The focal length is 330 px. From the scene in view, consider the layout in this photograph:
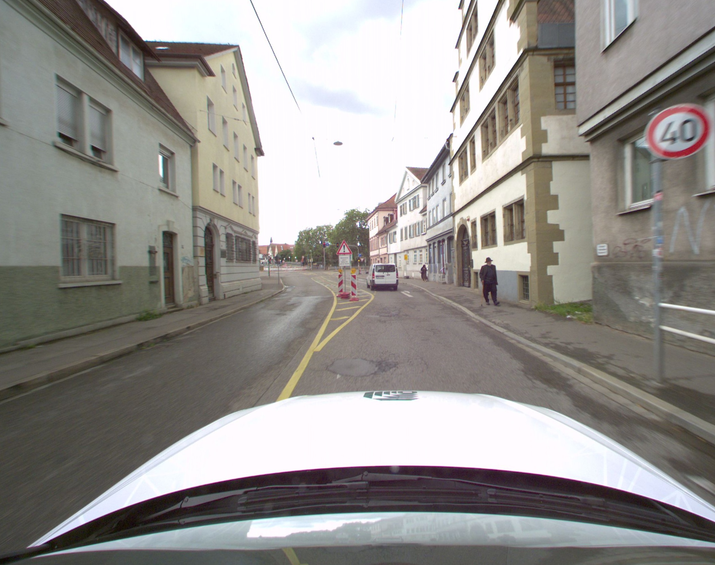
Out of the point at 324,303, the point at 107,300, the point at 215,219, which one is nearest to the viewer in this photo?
the point at 107,300

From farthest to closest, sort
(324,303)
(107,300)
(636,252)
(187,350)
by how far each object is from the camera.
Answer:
(324,303) → (107,300) → (187,350) → (636,252)

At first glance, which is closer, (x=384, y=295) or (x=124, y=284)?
(x=124, y=284)

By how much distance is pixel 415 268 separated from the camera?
1515 inches

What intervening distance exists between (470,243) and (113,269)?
48.8ft

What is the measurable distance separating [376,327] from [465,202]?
38.8ft

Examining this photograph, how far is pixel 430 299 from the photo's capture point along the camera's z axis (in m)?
16.0

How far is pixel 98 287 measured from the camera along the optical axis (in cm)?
931

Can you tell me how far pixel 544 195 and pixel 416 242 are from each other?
27.5 metres

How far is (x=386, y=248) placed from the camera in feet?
169

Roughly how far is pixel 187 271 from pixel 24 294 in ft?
23.0

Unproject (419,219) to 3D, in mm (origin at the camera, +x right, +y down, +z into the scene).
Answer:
(7059, -7003, 36154)

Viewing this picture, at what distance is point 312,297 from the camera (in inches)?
758

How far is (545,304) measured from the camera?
31.3 feet

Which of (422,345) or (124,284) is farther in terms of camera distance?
(124,284)

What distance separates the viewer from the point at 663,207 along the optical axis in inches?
196

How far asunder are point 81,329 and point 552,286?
12732 millimetres

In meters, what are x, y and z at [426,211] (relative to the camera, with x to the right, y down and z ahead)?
(7.23, -7.21, 32.82)

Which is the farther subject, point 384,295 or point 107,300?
point 384,295

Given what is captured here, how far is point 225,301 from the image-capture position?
17.5 metres

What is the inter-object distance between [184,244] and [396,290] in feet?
42.4

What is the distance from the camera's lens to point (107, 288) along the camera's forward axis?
9679mm

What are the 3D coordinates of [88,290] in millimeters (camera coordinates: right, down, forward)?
(-6763, 169, 8994)
